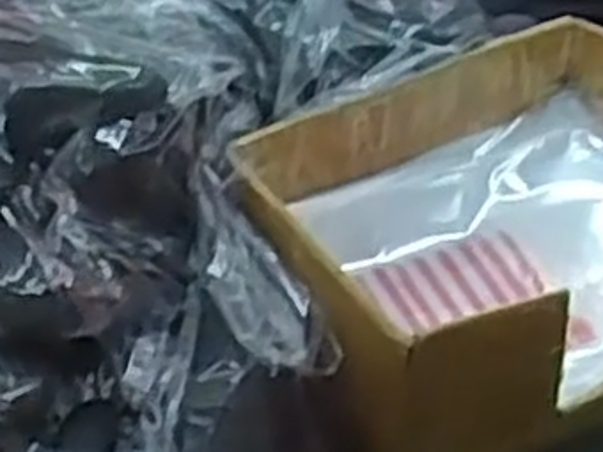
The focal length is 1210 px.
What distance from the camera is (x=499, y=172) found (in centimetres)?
132.3

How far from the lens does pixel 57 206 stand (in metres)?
1.045

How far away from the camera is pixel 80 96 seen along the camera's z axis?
1.011 m

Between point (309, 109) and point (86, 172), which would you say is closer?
point (86, 172)

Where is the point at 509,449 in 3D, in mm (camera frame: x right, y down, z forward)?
(180, 194, 1084)

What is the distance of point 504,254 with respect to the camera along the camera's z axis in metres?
1.248

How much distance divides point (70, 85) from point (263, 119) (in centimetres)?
22.9

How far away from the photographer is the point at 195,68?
1.036 m

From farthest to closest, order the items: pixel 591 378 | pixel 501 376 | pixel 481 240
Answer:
1. pixel 481 240
2. pixel 591 378
3. pixel 501 376

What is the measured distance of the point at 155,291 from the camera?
43.08 inches

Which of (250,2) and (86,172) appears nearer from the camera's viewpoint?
(86,172)

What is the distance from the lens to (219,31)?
1.110 metres

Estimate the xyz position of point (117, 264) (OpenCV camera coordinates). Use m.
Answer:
(-0.163, 0.035, 1.069)

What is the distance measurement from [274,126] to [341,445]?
301 mm

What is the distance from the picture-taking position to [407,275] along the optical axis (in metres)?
1.217

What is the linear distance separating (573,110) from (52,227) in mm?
590

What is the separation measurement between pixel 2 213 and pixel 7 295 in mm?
72

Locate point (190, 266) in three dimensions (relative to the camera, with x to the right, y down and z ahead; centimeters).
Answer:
(-10.3, 3.8, 111.9)

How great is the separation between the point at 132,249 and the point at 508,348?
1.112ft

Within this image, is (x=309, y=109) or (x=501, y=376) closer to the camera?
(x=501, y=376)

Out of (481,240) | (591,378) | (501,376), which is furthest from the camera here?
(481,240)

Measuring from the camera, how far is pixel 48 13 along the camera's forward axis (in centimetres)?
104.1

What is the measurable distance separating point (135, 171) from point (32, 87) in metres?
0.111
